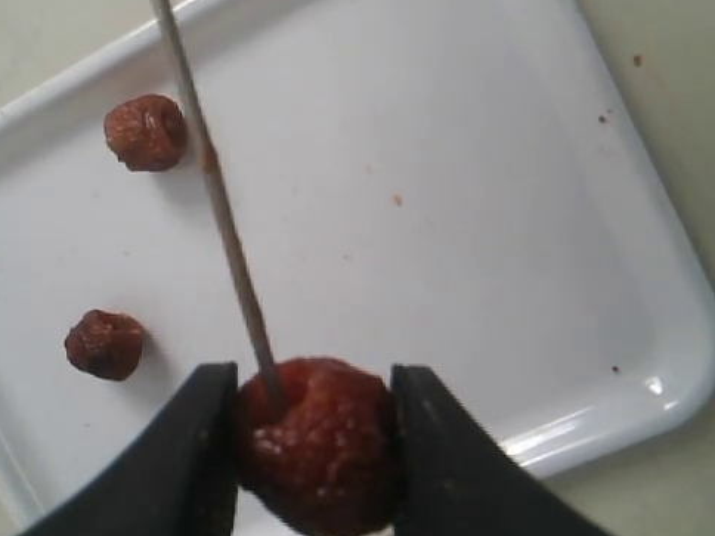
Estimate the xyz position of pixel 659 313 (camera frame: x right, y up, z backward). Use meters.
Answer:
(0.097, -0.014, -0.244)

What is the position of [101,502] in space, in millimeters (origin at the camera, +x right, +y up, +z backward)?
(-27, -24, -76)

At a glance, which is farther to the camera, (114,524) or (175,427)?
(175,427)

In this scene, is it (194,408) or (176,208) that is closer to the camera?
(194,408)

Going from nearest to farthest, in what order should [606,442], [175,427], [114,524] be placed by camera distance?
[114,524], [175,427], [606,442]

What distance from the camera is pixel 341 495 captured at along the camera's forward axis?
10.0 cm

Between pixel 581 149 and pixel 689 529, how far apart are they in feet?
0.435

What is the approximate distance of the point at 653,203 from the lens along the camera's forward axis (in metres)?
0.236

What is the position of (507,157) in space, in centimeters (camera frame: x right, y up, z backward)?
(4.9, 3.6, -23.9)

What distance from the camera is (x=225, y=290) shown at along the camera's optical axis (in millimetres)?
257

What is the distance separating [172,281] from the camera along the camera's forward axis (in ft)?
0.849

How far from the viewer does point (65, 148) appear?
253 mm

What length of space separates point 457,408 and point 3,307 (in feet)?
0.723

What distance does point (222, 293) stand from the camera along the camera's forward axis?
0.258m

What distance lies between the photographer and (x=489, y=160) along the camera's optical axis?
0.785 ft

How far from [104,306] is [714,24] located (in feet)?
0.729

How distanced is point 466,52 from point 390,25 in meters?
0.026

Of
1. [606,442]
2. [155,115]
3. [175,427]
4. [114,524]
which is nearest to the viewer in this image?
[114,524]

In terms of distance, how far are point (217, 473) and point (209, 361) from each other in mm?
170

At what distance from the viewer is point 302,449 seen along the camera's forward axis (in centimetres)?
10.0

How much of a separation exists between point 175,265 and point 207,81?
6.6cm

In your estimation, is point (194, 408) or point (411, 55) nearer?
point (194, 408)

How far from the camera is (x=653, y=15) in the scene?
22.6 centimetres
